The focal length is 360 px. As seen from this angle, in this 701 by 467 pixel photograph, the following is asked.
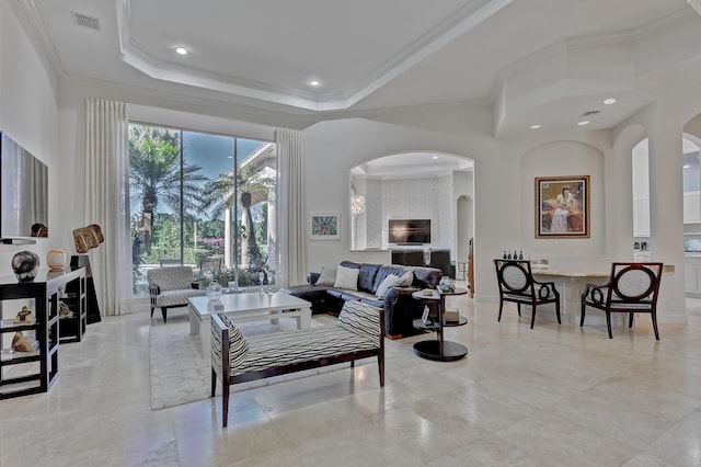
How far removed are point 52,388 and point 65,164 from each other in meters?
4.03

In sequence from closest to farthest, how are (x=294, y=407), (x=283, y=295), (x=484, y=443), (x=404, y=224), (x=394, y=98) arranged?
1. (x=484, y=443)
2. (x=294, y=407)
3. (x=283, y=295)
4. (x=394, y=98)
5. (x=404, y=224)

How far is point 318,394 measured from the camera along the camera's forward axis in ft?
9.77

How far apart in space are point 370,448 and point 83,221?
5857mm

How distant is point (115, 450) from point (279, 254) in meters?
5.45

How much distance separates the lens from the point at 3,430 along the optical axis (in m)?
2.45

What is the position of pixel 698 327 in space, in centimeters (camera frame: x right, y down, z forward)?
(475, 128, 498)

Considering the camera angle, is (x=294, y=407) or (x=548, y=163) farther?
(x=548, y=163)

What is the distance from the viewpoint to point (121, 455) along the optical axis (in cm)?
216

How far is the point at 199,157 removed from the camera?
727cm

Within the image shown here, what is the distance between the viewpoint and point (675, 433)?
2.36 metres

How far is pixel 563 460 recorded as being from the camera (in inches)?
81.5

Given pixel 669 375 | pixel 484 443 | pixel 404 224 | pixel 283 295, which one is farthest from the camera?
pixel 404 224

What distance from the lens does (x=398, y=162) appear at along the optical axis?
35.9 feet

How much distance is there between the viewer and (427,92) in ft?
21.2

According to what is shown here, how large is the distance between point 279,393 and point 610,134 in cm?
705

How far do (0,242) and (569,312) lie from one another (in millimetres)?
6792

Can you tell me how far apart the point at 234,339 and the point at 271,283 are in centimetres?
531

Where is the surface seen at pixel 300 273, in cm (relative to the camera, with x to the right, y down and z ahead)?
(-105, 85, 771)

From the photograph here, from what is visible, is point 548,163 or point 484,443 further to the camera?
point 548,163

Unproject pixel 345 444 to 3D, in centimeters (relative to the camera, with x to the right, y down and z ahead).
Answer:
(-3, 130, 226)

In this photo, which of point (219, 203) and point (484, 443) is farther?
point (219, 203)

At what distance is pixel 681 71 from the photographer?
14.5ft
